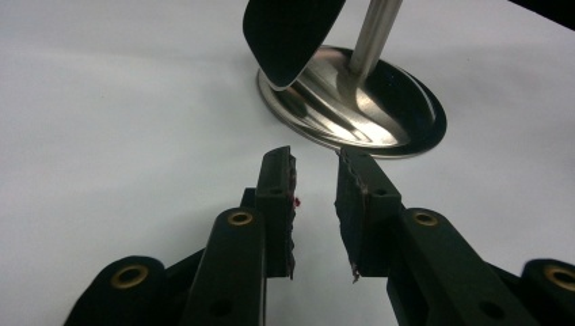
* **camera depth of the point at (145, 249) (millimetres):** 123
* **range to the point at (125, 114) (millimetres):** 177
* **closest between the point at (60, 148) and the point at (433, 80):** point at (60, 148)
